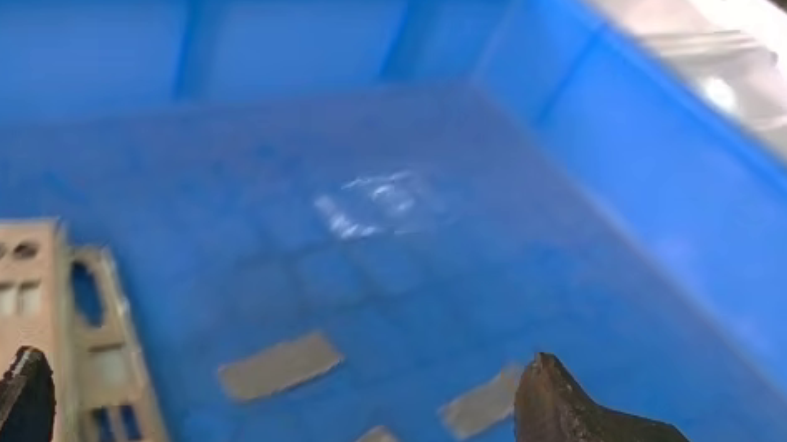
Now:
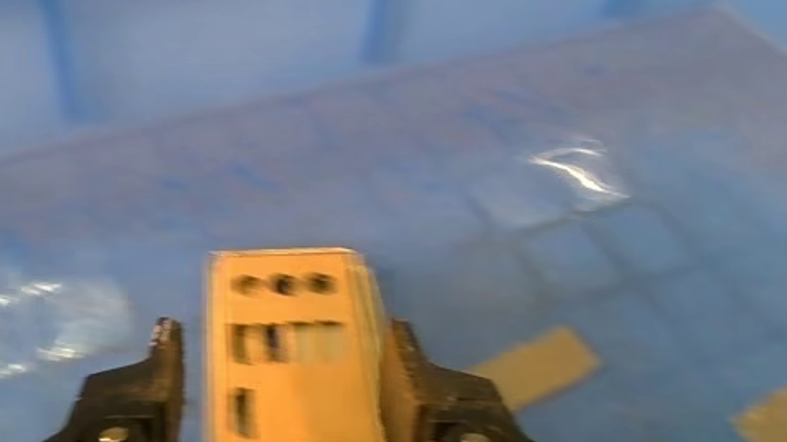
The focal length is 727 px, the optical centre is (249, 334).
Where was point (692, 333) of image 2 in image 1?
[417, 340]
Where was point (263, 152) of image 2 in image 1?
[75, 166]
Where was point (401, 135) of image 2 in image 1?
[200, 162]
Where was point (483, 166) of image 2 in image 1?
[267, 195]
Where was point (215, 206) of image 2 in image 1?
[26, 211]
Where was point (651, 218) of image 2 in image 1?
[397, 247]
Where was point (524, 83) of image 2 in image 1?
[309, 128]
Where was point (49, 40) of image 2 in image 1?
out of view
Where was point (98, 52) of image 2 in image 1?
out of view
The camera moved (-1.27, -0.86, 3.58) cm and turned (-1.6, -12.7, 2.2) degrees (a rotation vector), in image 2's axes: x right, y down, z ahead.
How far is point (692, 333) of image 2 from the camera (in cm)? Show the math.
In image 1: (417, 340)
Lens distortion: small
Corrected for the turn = (417, 340) rotated by (1.6, 12.7, -2.2) degrees = (599, 309)
Parallax in x = 599 - 692 = -93 px
Pixels from centre = 599 - 249 = 350 px
Depth = (focal length × move right - pixels from centre × move ahead) / parallax = (727 × (-1.27) - 350 × 3.58) / (-93) = (-923.29 - 1253) / (-93) = -2176.29 / (-93) = 23.4 cm
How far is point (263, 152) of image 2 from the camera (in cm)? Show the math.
In image 1: (75, 166)
Lens distortion: small
Corrected for the turn = (75, 166) rotated by (1.6, 12.7, -2.2) degrees = (232, 153)
Parallax in x = 232 - 263 = -31 px
Pixels from centre = 232 - 249 = -17 px
Depth = (focal length × move right - pixels from centre × move ahead) / parallax = (727 × (-1.27) - (-17) × 3.58) / (-31) = (-923.29 - (-60.86)) / (-31) = -862.43 / (-31) = 27.8 cm
